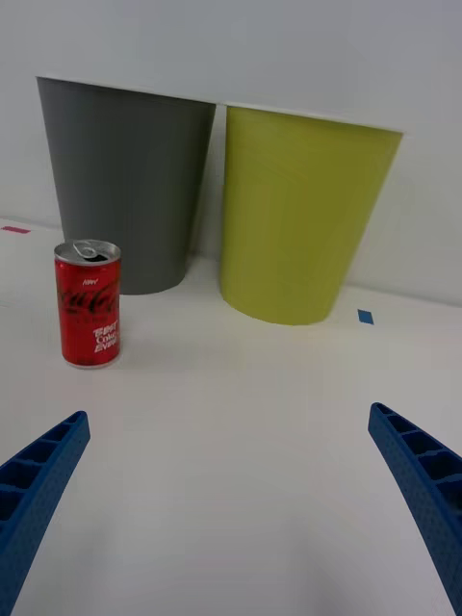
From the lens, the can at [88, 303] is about 306 mm away.
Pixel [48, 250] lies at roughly 562 mm from the camera.
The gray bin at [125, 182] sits 401 mm from the camera.
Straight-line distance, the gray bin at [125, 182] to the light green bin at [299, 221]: 190 mm.
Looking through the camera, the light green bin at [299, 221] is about 397 mm away.
